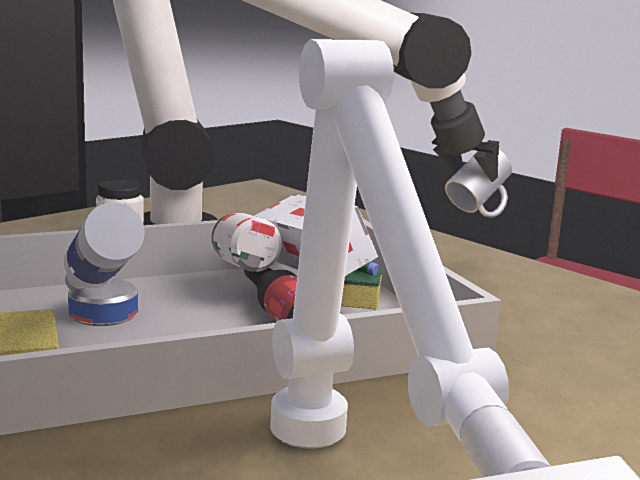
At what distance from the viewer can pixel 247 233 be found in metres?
1.163

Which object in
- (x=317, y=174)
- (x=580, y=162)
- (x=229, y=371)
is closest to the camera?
(x=317, y=174)

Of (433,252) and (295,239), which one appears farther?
(295,239)

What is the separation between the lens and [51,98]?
1.318 metres

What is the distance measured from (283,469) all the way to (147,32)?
0.746m

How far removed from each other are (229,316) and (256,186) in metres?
0.711

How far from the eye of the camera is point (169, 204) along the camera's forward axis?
1.416 m

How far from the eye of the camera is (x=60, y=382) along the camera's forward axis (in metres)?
0.872

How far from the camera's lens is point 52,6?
128.4 cm

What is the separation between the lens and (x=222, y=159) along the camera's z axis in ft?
19.631

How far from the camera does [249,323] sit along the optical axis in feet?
3.764

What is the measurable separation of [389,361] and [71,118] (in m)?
0.630

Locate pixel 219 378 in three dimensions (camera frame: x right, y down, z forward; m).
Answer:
(-0.103, 0.142, 0.941)

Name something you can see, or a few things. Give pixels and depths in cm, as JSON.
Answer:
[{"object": "mug", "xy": [478, 186], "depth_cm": 151.1}, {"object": "bottle", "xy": [102, 246], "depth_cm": 91.5}]

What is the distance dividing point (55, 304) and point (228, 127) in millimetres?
6015

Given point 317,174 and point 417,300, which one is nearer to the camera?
point 417,300

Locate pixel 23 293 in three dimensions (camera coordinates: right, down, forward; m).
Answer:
(-0.390, 0.070, 1.207)

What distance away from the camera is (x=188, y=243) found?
1303 millimetres
